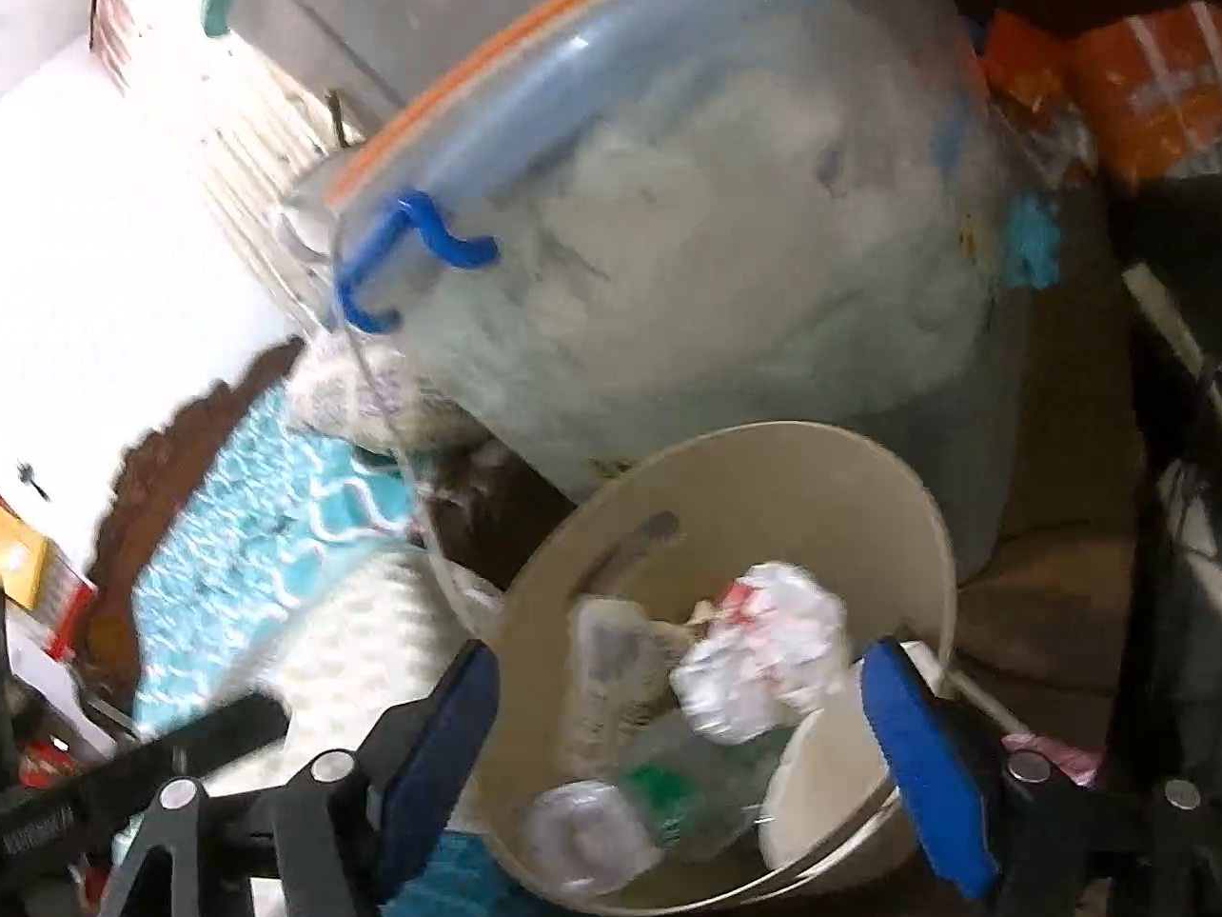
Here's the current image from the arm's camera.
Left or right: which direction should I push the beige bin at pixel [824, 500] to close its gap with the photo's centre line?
left
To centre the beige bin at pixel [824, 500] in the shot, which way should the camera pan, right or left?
right
